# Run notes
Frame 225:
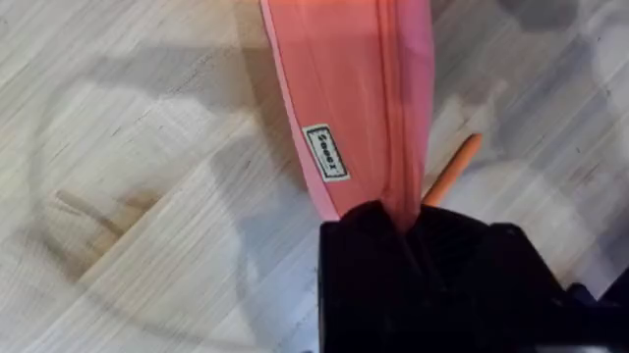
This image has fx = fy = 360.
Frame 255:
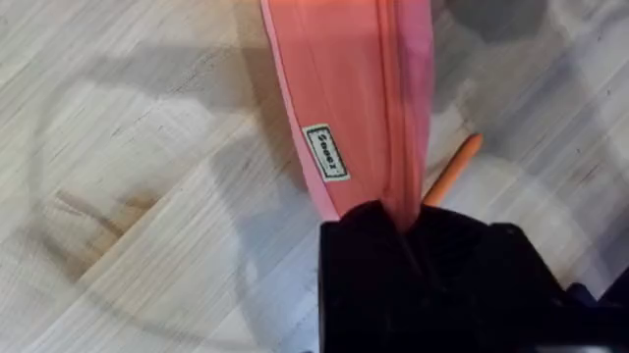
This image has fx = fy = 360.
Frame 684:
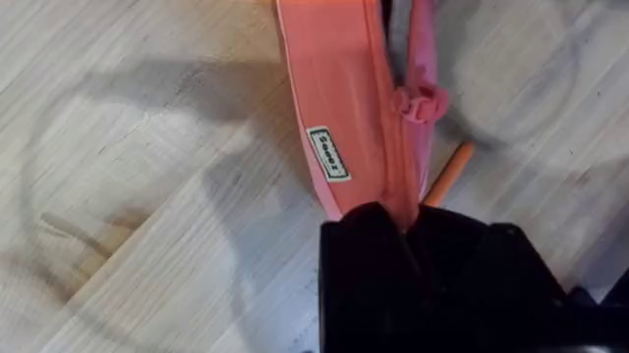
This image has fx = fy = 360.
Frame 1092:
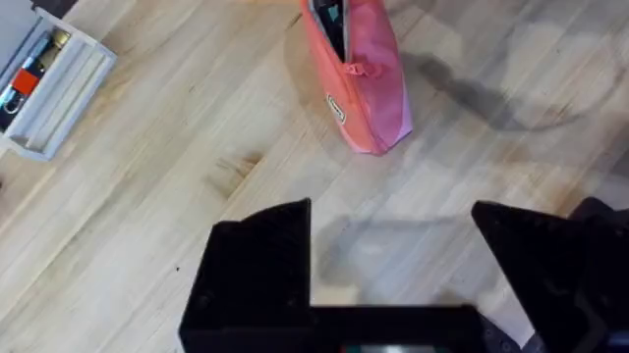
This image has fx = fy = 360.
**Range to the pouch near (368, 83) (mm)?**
375 mm.

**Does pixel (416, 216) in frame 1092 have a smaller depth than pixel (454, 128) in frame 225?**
Nope.

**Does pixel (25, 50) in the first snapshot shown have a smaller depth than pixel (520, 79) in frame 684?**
Yep.

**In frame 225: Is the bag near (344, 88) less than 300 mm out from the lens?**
Yep.

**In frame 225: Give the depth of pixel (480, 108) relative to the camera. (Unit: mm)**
282 mm.

